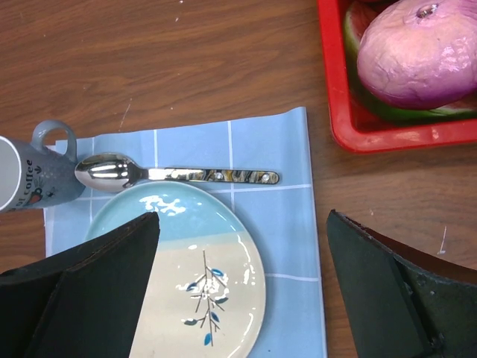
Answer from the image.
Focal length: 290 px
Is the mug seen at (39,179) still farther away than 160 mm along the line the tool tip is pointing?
No
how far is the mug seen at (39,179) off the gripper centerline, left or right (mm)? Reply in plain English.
186 mm left.
